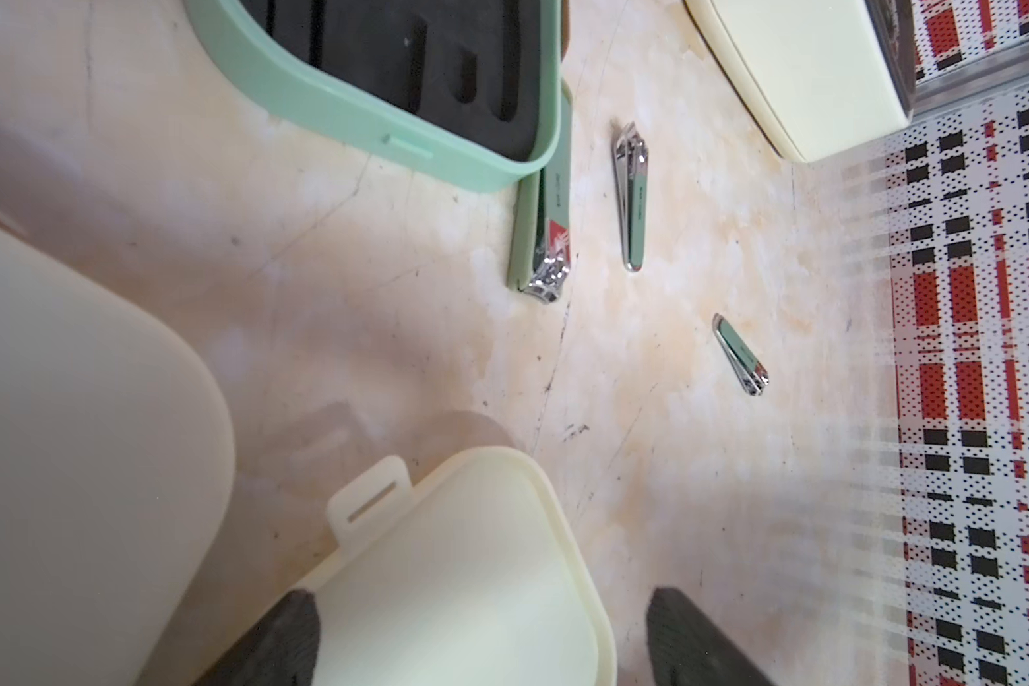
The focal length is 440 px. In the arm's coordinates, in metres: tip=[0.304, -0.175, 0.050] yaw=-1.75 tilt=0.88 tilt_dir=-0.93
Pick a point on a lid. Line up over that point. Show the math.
Lid: pixel (467, 642)
Going straight down, the gripper lands at: (412, 579)
Offset right in the image ≈ 0.019 m
Offset up in the image ≈ -0.019 m
Image right, in the arm's axes = (cos(yaw), sin(yaw)) = (cos(-1.75), sin(-1.75)) = (-0.178, -0.984)
Image up, in the arm's axes = (-sin(yaw), cos(yaw)) = (0.984, -0.178)
Move = offset right * image right + offset up * image up = 0.019 * (-0.178, -0.984) + (-0.019) * (0.984, -0.178) = (-0.022, -0.015) m
New position = tip + move = (0.304, -0.175) + (-0.022, -0.015) = (0.282, -0.190) m
Length of the move = sqrt((-0.022)^2 + (-0.015)^2) = 0.027 m
Lined up before the move (within 0.02 m)? 0.027 >= 0.02, so no
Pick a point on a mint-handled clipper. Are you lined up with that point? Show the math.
Mint-handled clipper: pixel (630, 144)
Going straight down, the gripper lands at: (412, 579)
Offset right in the image ≈ 0.102 m
Offset up in the image ≈ 0.150 m
Image right, in the arm's axes = (cos(yaw), sin(yaw)) = (cos(-1.75), sin(-1.75)) = (-0.178, -0.984)
Image up, in the arm's axes = (-sin(yaw), cos(yaw)) = (0.984, -0.178)
Move = offset right * image right + offset up * image up = 0.102 * (-0.178, -0.984) + 0.150 * (0.984, -0.178) = (0.129, -0.127) m
New position = tip + move = (0.304, -0.175) + (0.129, -0.127) = (0.433, -0.302) m
Length of the move = sqrt(0.129^2 + (-0.127)^2) = 0.181 m
Lined up (within 0.02 m)? 0.181 >= 0.02, so no
